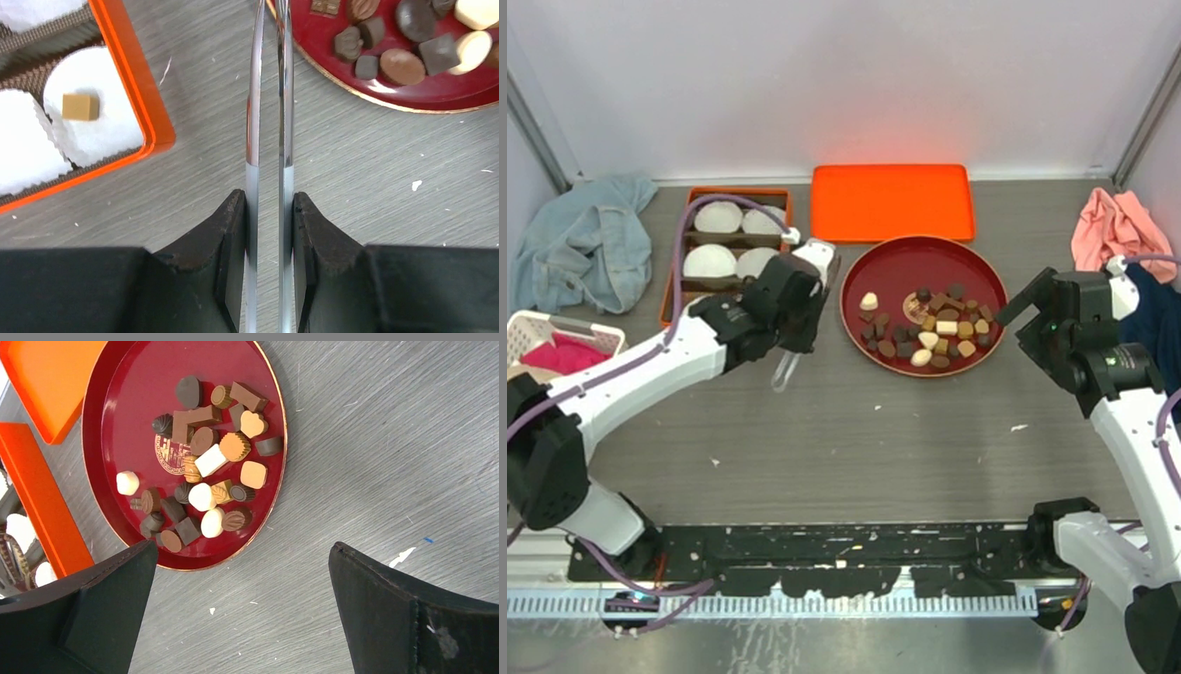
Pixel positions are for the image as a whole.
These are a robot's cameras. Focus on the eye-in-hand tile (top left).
> How much approach distance remains between the fingertips and the white paper cup located at <105, 133>?
~10.6 cm
> The orange box located at <135, 85> left of the gripper? (yes/no)
Yes
> Give me the side offset to the white paper cup located at <105, 133>, measured from the fingertips.
Left 13.9 cm
